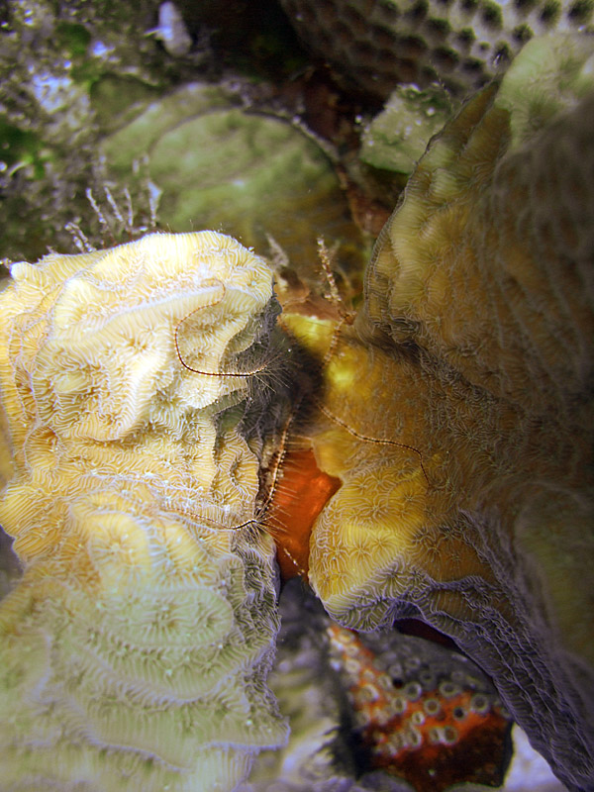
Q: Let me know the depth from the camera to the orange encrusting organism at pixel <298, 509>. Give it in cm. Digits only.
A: 18.2
